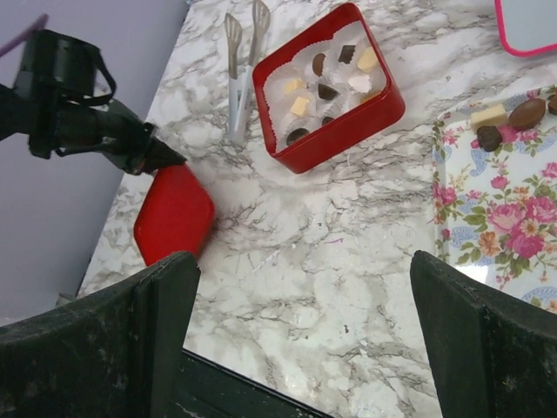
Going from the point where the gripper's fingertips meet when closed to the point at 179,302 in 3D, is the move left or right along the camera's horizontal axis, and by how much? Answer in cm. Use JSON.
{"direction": "left", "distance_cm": 4.3}

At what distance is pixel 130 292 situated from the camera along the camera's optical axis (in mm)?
103

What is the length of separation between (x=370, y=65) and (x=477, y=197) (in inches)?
9.31

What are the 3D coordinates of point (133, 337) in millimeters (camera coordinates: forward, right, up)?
(102, -37, -33)

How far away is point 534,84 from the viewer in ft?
1.264

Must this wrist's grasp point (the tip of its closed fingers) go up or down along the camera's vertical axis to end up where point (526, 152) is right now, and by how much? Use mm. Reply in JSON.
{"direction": "up", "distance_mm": 78}

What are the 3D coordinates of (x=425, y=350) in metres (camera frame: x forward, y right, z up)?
(0.366, 0.148, -0.143)

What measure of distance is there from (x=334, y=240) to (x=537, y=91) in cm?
27.7

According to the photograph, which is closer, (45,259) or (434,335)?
(434,335)

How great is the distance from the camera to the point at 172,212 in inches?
24.53

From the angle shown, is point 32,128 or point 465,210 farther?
point 32,128

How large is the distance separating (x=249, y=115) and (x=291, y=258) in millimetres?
278

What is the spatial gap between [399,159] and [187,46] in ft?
2.012

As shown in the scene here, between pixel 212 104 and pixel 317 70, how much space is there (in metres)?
0.244

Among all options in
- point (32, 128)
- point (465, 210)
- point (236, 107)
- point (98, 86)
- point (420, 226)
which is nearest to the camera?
point (465, 210)

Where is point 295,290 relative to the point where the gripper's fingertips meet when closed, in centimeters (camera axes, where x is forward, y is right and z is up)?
(33.4, 1.3, -8.4)

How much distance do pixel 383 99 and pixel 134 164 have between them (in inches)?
13.69

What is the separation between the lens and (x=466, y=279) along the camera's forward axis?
0.338 feet

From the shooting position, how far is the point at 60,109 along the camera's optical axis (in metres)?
0.454

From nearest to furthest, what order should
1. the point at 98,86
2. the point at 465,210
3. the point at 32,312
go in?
1. the point at 465,210
2. the point at 98,86
3. the point at 32,312

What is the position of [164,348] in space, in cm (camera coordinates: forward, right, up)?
(12.0, -3.5, -4.3)

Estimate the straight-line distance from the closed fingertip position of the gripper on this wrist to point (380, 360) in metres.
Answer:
0.296

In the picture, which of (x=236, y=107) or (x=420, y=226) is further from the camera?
(x=236, y=107)

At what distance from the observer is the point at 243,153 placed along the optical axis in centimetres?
62.7

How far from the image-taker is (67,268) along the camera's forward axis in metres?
0.815

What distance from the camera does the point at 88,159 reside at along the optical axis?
829 mm

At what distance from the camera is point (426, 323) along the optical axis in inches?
4.90
